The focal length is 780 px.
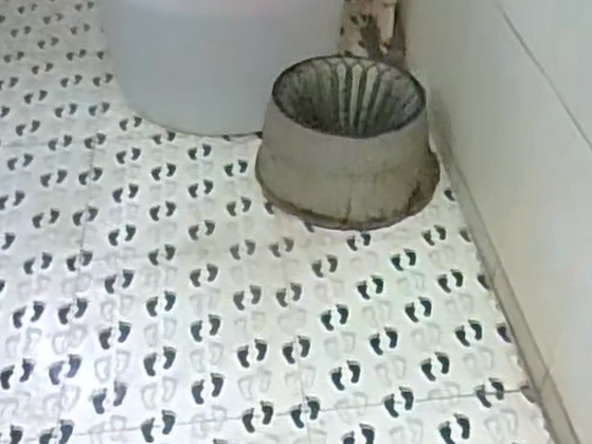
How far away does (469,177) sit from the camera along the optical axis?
1213mm

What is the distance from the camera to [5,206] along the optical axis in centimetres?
126.7

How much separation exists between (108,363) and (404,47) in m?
0.849

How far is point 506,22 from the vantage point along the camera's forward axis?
1009 millimetres

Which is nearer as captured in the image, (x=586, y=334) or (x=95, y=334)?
(x=586, y=334)

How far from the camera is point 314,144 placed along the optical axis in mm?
1163

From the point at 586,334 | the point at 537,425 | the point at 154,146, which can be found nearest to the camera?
the point at 586,334

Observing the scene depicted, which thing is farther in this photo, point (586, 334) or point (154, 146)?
point (154, 146)

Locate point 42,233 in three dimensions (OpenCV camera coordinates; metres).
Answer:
(-0.387, 0.018, 1.215)

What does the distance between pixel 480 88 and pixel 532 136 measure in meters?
0.198

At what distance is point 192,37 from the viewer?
1357 millimetres

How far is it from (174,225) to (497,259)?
49.9 centimetres

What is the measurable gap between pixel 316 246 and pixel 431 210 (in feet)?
0.686

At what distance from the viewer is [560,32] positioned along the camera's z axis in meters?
0.858

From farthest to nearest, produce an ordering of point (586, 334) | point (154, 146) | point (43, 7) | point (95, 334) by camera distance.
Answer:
point (43, 7) > point (154, 146) > point (95, 334) > point (586, 334)

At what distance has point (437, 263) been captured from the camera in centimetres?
117.6

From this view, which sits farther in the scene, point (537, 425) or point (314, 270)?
point (314, 270)

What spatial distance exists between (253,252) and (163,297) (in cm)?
15.4

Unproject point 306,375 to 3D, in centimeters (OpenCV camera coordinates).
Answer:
(1.4, 20.1, 102.2)

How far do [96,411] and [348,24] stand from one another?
1030mm

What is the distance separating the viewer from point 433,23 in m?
1.315

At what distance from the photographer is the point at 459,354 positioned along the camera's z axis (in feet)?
3.444

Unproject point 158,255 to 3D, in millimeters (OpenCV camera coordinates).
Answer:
(-207, 51, 1184)
